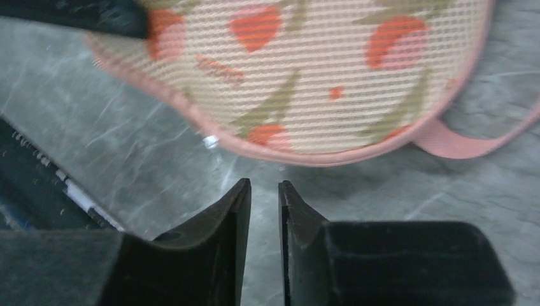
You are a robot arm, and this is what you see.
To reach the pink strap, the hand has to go right.
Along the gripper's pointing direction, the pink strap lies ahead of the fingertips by 0.022m.
